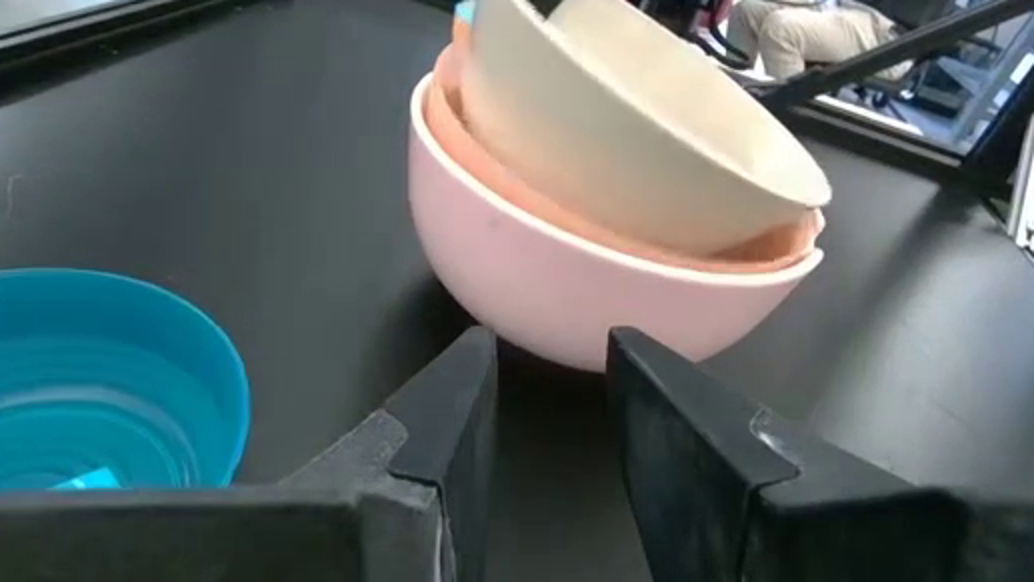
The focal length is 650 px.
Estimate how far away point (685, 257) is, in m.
0.215
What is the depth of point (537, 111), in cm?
20.7
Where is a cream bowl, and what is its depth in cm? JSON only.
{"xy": [609, 113], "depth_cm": 19.3}
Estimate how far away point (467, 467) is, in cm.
7.3
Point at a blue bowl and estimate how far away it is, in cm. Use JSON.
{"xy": [39, 379], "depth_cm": 21.2}
